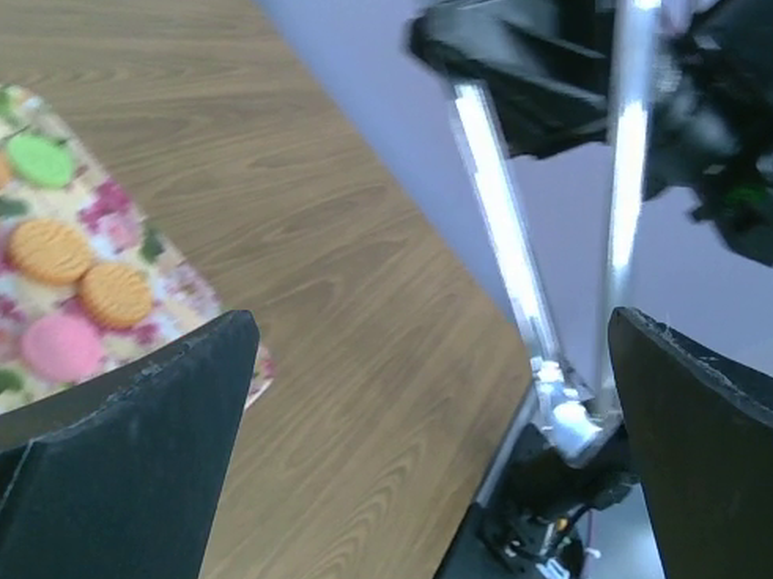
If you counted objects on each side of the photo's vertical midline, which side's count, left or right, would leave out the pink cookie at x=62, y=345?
right
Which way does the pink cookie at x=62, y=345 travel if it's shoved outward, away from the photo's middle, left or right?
left
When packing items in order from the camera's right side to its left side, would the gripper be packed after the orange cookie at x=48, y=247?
no
